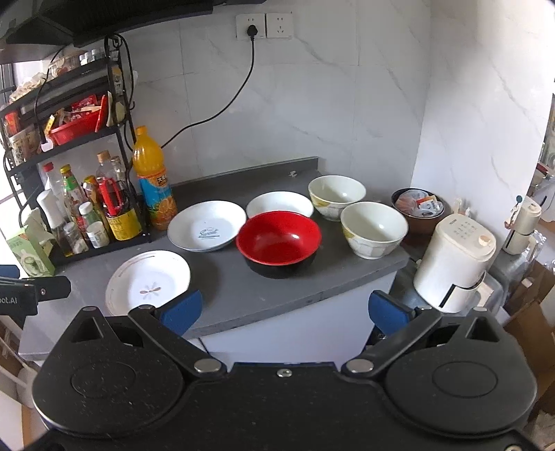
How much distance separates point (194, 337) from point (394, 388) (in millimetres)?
473

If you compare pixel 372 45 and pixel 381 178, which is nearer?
pixel 372 45

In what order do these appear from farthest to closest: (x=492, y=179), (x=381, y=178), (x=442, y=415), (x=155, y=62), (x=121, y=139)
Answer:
1. (x=381, y=178)
2. (x=492, y=179)
3. (x=155, y=62)
4. (x=121, y=139)
5. (x=442, y=415)

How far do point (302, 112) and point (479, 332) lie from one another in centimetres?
84.9

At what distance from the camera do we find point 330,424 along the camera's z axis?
0.126ft

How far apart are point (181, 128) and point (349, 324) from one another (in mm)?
748

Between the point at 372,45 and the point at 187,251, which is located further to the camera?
the point at 372,45

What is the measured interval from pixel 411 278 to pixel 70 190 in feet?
3.623

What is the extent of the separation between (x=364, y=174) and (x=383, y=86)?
39.0cm

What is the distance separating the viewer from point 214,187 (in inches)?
32.39

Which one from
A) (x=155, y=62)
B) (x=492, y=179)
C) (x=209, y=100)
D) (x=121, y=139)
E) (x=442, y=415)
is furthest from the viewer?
(x=492, y=179)

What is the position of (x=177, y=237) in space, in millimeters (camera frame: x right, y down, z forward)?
(-272, 18, 609)

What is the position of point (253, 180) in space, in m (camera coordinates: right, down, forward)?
(-0.107, -0.168, 0.856)

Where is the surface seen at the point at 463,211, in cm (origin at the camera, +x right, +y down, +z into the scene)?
(67.5, -7.3, 79.5)

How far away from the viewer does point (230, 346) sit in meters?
0.512

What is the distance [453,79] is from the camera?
2.448 ft

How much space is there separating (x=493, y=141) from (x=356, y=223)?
27.35 inches

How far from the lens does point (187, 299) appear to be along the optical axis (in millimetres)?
114

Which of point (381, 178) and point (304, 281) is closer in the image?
point (304, 281)

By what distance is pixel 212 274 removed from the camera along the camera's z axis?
1.752 ft

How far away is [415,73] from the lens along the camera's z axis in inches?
32.75

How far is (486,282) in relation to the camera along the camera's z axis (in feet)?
2.495

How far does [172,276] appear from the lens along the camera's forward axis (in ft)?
1.694
